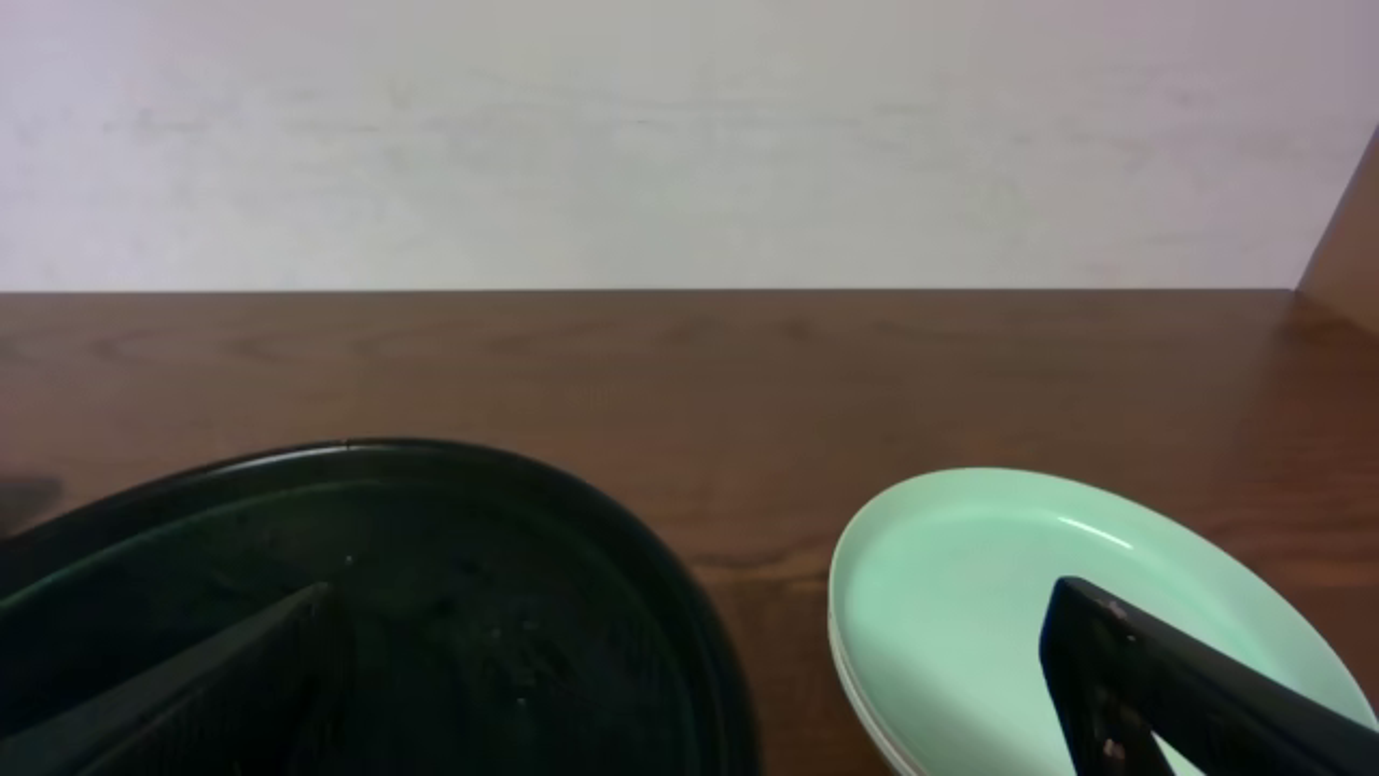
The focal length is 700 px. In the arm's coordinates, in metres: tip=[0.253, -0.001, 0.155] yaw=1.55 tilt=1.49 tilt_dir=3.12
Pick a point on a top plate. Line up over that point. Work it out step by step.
Top plate: pixel (959, 546)
Spot straight below the gripper: below the picture
Gap right in the picture ≈ 0.119 m
Gap up in the picture ≈ 0.170 m
Picture right, in the arm's axes = (cos(yaw), sin(yaw)) = (cos(1.55), sin(1.55)) = (0.021, 1.000)
Picture up, in the arm's axes = (-sin(yaw), cos(yaw)) = (-1.000, 0.021)
Move = gap right × picture right + gap up × picture up = 0.119 × (0.021, 1.000) + 0.170 × (-1.000, 0.021) = (-0.168, 0.123) m
Target = tip + move = (0.253, -0.001) + (-0.168, 0.123) = (0.085, 0.122) m
Distance to move = √((-0.168)² + 0.123²) = 0.208 m
Already lined up (within 0.02 m)? 0.208 ≥ 0.02, so no
